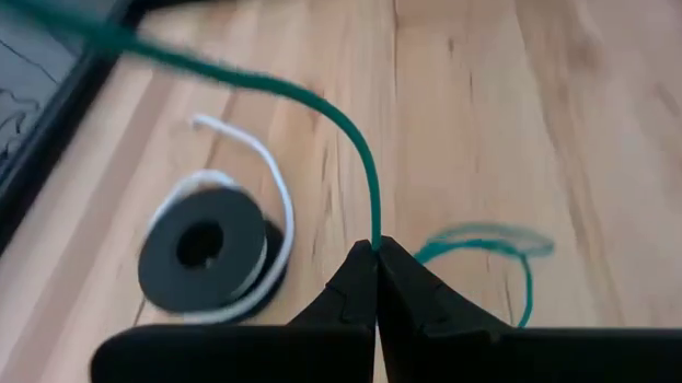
what depth is the spot at pixel (451, 195) at
[cm]
I'd say 19.5 centimeters.
Measured from the camera, is the spot at pixel (133, 62) farther than the spot at pixel (114, 232)? Reply YES or NO.
YES.
Between the spot at pixel (367, 264) and the spot at pixel (425, 84), which is nearer the lens?
The spot at pixel (367, 264) is closer to the camera.
What's the camera depth reading for the spot at pixel (520, 57)? [cm]
The camera is 23.6 centimeters from the spot at pixel (520, 57).
Distance from the spot at pixel (367, 264) to the spot at pixel (114, 232)? [cm]
Around 21.8 centimeters, point to point.
Estimate the distance that separates the spot at pixel (451, 195) and the spot at pixel (133, 62). [cm]
It comes to 32.0 centimeters.
distance camera the spot at pixel (586, 9)
[cm]
That's 24.5 centimeters.
Could you work out the distance between the spot at pixel (520, 57) and the spot at pixel (586, 9)? [cm]
Around 6.4 centimeters, point to point.
